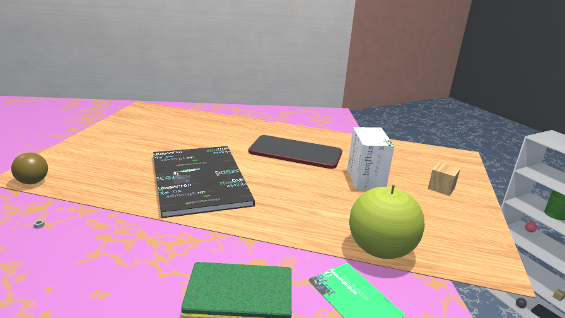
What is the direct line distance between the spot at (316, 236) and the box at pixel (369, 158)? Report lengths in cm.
About 14.9 centimetres, straight-line.

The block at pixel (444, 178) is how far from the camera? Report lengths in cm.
The block at pixel (444, 178) sits about 61.0 centimetres away.

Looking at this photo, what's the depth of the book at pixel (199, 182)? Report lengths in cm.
It's 58.8 centimetres away.

